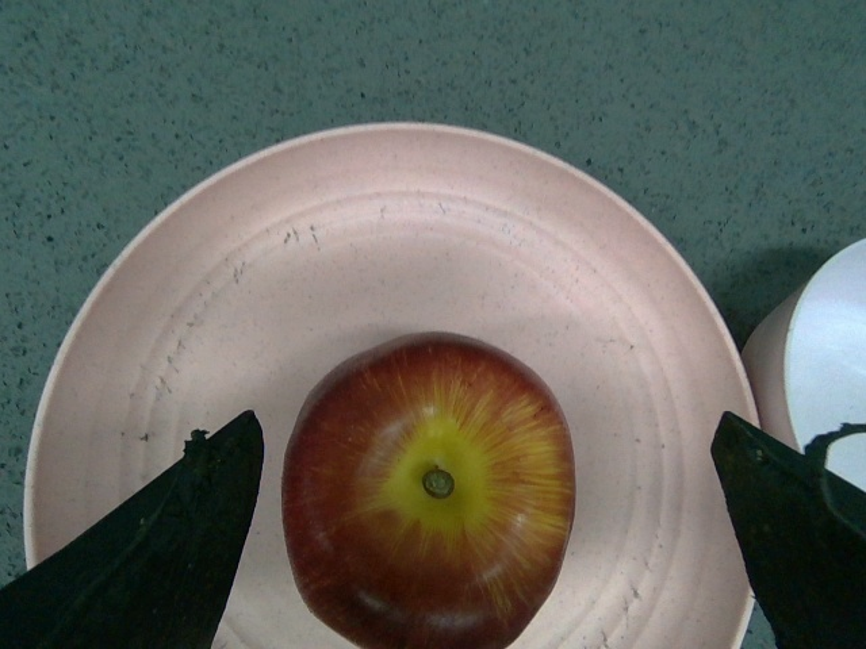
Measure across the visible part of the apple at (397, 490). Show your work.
True size ≈ 6.5 cm
Edge pixels: (283, 490), (574, 490)
Apparent size = 574 - 283 = 291 px
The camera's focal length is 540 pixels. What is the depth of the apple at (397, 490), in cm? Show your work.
Depth = focal length * true size / apparent size = 540 * 6.5 / 291 = 12.1 cm
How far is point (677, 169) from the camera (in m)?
0.240
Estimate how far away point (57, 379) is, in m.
0.159
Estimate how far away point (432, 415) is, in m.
0.120
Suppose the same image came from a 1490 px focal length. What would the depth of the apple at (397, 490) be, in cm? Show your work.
Depth = focal length * true size / apparent size = 1490 * 6.5 / 291 = 33.3 cm
